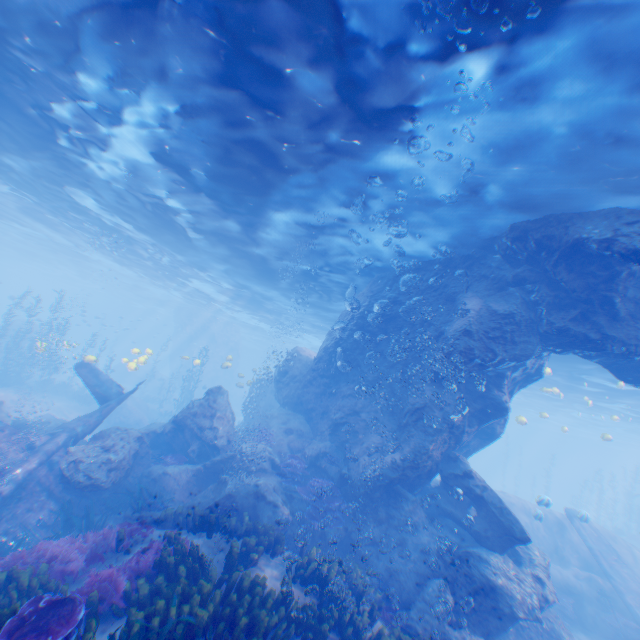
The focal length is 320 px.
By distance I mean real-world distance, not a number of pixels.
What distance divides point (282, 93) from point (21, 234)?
38.1 m

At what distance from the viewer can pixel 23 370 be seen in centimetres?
2580

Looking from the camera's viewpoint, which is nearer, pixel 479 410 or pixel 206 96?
pixel 206 96

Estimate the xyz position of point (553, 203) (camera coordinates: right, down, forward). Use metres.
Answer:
(6.24, -3.11, 8.55)

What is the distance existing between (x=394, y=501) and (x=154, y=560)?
806 centimetres

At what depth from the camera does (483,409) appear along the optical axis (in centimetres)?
1234

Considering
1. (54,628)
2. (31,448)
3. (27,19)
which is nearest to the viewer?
(54,628)

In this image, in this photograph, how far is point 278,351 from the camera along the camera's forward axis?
78.4 meters

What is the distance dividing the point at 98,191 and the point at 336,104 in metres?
14.8

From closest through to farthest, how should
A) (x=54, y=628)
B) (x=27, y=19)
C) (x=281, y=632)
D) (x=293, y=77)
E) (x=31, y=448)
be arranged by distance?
(x=54, y=628)
(x=281, y=632)
(x=293, y=77)
(x=27, y=19)
(x=31, y=448)

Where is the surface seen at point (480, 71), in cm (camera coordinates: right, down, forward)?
(300, -465, 599)

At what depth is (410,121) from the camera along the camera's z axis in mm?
7414

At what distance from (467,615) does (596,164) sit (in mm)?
12234

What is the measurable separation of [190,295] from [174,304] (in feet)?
45.7

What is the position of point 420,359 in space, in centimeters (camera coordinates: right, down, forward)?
(416, 163, 1324)

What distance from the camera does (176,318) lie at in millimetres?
49750

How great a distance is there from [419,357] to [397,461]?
423 cm

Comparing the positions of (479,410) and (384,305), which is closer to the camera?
(479,410)

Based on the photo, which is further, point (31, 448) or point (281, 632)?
point (31, 448)

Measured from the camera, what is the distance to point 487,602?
9227 millimetres

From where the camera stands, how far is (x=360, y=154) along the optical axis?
884cm

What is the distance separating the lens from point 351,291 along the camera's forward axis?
2008cm

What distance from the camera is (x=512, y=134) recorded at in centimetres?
701
